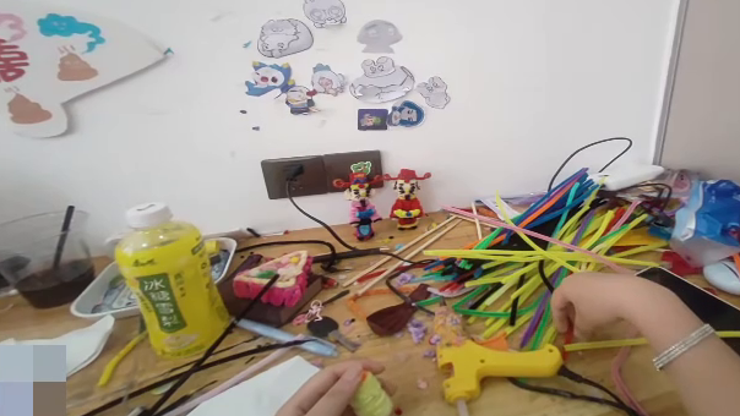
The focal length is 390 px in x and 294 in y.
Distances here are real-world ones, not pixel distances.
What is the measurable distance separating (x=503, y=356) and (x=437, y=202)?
361 mm

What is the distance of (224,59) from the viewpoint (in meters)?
0.527

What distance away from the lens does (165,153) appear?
62.4 centimetres

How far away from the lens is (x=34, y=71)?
0.531 meters

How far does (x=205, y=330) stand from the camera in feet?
1.650

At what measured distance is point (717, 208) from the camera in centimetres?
40.3

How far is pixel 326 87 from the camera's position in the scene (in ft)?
1.807

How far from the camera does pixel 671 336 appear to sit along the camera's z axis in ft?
0.966

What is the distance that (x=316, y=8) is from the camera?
472 millimetres

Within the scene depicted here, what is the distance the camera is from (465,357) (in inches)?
16.34

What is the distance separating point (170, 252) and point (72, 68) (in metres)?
0.345

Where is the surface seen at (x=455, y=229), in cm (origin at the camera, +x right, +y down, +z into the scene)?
(13.6, 4.4, 64.8)

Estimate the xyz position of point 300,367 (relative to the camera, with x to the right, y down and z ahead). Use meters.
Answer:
(-0.053, 0.179, 0.450)

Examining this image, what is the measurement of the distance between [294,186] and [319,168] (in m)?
0.053

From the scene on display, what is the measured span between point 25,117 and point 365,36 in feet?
1.422

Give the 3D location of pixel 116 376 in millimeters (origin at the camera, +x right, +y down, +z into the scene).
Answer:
(-220, 190, 508)

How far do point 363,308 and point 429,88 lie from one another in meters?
0.385
